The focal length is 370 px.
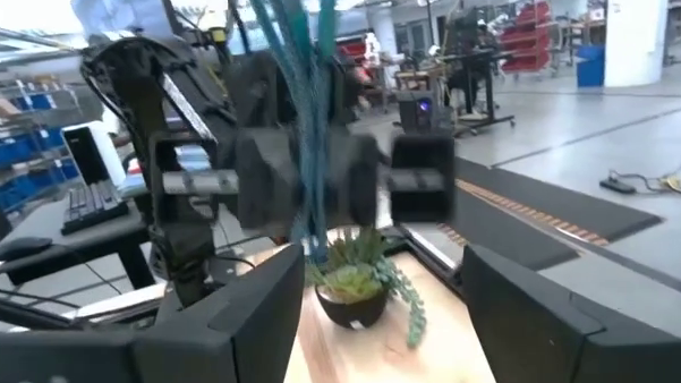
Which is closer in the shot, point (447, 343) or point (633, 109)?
point (447, 343)

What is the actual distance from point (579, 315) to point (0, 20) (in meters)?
5.835

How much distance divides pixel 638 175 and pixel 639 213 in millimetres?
674

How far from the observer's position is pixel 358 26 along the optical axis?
5.051 m

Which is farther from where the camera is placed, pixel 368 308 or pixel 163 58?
pixel 368 308

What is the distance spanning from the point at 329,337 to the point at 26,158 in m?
5.700

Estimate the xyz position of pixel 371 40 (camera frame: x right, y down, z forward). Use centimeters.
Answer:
(42.5, -209.1, 508.4)

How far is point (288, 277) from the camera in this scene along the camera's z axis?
0.275 ft

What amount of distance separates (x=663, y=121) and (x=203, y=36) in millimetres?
4459

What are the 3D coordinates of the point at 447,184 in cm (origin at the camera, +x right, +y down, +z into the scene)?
(7.0, -0.5, 23.8)

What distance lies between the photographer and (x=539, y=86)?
18.996 ft

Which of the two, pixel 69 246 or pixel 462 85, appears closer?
pixel 69 246

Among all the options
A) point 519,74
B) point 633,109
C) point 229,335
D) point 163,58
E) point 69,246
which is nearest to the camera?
point 229,335

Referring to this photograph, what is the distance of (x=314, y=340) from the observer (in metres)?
0.492

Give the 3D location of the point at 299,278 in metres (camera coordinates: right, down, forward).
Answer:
(-0.011, 0.023, 0.096)

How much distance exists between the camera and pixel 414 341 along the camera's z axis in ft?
1.476

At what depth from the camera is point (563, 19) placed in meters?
5.266

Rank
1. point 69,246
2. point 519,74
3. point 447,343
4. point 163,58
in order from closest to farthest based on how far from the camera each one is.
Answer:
point 163,58, point 447,343, point 69,246, point 519,74

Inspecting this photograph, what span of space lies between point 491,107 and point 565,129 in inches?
36.86

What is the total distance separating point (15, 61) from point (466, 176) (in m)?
5.277

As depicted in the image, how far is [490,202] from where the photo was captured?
277.8cm

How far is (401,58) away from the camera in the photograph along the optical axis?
5.134 metres

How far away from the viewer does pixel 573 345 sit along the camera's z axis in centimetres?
5.9
